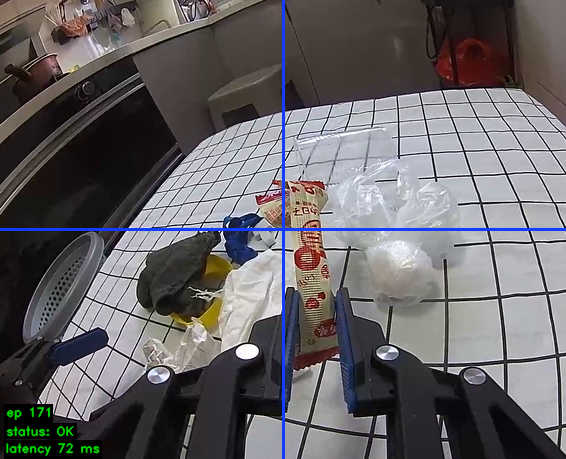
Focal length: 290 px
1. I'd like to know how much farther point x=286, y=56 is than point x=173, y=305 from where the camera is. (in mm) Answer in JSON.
{"value_mm": 813}
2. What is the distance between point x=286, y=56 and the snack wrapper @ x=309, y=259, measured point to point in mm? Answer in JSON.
{"value_mm": 1173}
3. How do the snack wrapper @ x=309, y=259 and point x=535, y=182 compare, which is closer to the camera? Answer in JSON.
{"value": "snack wrapper @ x=309, y=259"}
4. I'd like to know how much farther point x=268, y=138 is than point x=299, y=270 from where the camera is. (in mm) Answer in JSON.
{"value_mm": 341}
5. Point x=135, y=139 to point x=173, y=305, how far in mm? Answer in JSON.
{"value_mm": 728}
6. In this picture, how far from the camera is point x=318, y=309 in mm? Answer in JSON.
{"value_mm": 121}
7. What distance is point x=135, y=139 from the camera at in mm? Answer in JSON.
{"value_mm": 759}
